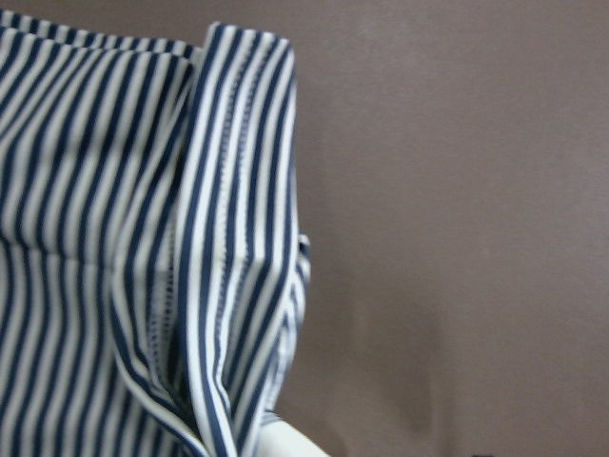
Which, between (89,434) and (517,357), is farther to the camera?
(517,357)

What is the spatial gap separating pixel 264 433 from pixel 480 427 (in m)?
0.087

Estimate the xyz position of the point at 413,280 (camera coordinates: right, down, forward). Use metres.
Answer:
(0.042, 0.021, 0.170)

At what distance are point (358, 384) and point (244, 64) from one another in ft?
0.398

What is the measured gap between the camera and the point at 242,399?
141 mm

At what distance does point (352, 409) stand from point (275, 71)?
0.125 m

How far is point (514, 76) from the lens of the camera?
0.187 metres

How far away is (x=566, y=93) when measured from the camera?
19.2 centimetres

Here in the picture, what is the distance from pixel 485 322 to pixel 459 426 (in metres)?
0.041

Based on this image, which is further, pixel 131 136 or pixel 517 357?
pixel 517 357

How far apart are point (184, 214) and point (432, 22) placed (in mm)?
128

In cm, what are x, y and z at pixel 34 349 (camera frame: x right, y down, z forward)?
(-8.8, 4.0, 14.3)

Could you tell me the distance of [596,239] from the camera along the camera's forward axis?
190 mm

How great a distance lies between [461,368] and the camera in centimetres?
17.2

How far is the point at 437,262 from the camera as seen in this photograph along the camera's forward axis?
0.568ft

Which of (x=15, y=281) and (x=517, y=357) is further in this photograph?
(x=517, y=357)

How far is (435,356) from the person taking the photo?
17.0cm

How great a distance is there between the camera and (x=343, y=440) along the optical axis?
0.161 metres

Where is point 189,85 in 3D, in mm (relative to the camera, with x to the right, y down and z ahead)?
(-40, -49, 152)

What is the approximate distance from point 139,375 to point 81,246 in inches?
1.78

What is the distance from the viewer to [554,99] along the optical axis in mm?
191
